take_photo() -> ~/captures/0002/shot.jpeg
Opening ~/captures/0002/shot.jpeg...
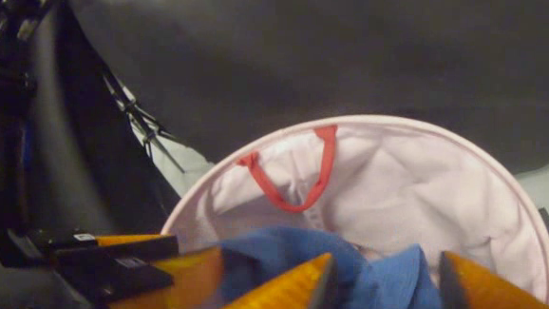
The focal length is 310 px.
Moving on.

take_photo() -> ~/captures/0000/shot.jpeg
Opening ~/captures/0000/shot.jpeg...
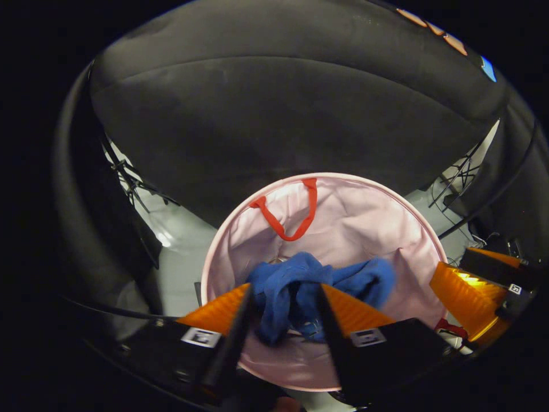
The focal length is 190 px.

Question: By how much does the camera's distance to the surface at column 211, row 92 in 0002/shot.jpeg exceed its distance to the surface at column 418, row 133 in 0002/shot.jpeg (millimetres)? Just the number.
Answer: 293

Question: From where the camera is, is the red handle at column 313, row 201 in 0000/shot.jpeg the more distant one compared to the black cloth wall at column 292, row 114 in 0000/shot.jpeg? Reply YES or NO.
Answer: NO.

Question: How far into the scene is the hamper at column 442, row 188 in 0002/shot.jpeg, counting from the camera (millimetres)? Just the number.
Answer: 311

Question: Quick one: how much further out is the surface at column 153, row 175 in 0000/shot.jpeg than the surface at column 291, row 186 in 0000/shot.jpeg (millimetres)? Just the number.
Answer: 138

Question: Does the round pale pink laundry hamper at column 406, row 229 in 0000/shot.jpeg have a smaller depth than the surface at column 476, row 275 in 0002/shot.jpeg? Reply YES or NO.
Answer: NO.

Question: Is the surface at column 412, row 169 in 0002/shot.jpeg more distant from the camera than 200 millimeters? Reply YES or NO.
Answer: YES.

